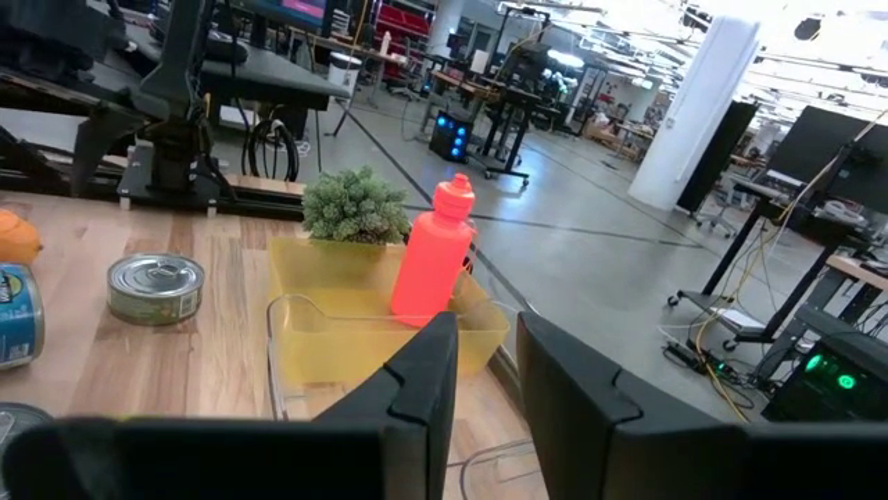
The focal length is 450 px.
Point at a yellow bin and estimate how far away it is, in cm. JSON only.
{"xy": [337, 334], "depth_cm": 41.8}
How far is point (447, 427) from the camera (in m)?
0.083
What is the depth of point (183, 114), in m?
0.587
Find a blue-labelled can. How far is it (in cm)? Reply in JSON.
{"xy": [22, 289], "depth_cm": 33.4}
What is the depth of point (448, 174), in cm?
461.6
